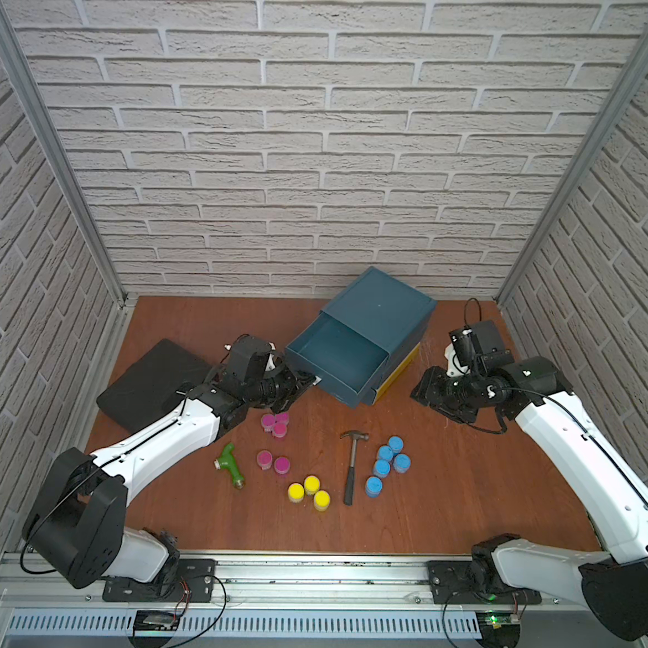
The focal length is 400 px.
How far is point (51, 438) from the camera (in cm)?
93.1
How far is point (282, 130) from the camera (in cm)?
88.5
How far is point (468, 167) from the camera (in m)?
0.948
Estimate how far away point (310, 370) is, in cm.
81.9
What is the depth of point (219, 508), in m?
0.845
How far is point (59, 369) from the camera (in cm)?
95.8
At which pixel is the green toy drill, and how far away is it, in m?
(227, 461), 0.888 m
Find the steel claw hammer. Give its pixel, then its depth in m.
(354, 435), 0.934 m
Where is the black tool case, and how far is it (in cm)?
(142, 368), 101.3 cm
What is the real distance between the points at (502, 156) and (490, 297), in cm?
47.1
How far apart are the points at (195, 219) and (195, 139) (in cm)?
21.5
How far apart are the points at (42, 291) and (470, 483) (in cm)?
103.1
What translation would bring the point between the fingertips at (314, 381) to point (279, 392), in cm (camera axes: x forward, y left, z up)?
-9.8, 7.0, -0.8
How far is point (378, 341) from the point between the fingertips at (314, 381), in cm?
15.9
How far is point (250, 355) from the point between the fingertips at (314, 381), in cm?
23.2
